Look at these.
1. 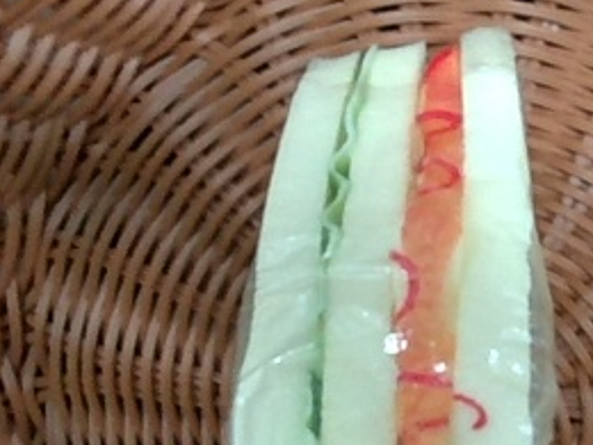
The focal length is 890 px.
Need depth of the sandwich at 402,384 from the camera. about 14.3 cm
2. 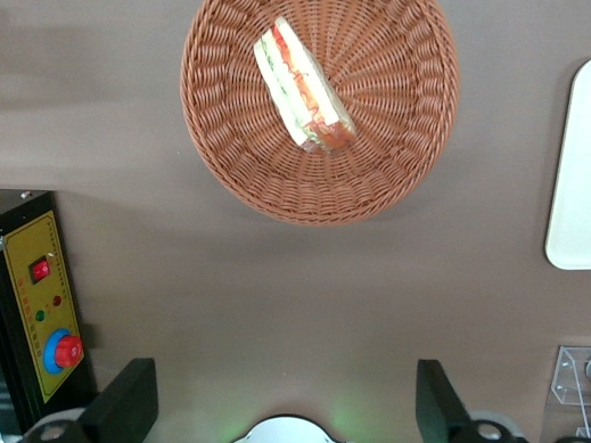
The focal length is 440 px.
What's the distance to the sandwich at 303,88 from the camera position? about 42.1 cm
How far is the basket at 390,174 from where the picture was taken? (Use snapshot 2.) about 50.9 cm
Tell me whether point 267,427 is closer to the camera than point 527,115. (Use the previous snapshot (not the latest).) yep
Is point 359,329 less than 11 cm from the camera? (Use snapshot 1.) nope
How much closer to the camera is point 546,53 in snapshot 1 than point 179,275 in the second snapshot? 42.4 cm
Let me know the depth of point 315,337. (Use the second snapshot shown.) about 64.0 cm
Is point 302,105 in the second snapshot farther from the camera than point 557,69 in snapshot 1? yep
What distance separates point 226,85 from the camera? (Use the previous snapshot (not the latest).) about 21.7 cm
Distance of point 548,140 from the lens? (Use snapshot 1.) about 20.1 cm
